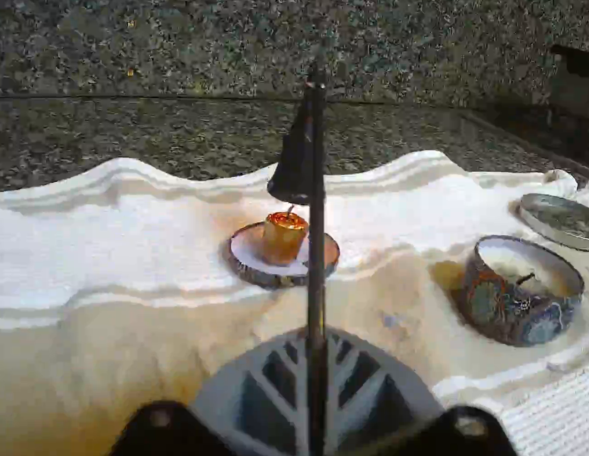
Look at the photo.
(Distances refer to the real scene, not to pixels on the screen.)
From point column 489, row 135 to point column 104, row 323 it is 57cm.
In the depth comparison of point column 459, row 110 and point column 209, row 229, the closer one is point column 209, row 229.
Point column 358, row 144 lies at roughly 48cm from the camera.
The z-distance from the camera to point column 104, row 323 is 19cm.
The range from the camera to point column 509, row 3 is 68cm.
